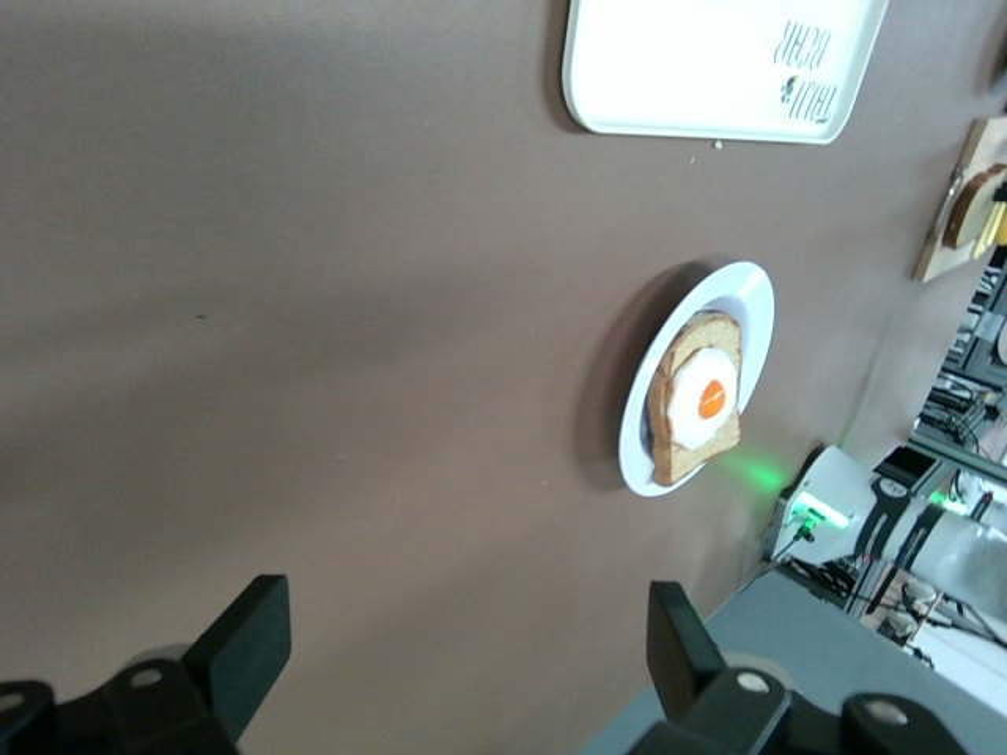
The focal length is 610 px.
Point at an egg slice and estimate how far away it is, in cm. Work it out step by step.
Pixel: (704, 397)
Opposite edges: (693, 449), (713, 347)
Size in pixels = √((713 - 693)² + (449 - 347)²) = 104 px
Actual size ≈ 9.1 cm
Depth = focal length · actual size / size in pixels = 610 · 9.1 / 104 = 53.4 cm
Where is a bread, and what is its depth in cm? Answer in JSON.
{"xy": [711, 329], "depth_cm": 51.9}
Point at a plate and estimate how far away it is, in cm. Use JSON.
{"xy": [735, 290], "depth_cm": 51.5}
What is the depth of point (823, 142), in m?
0.547
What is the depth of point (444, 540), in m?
0.429
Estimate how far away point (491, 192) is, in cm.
33.4
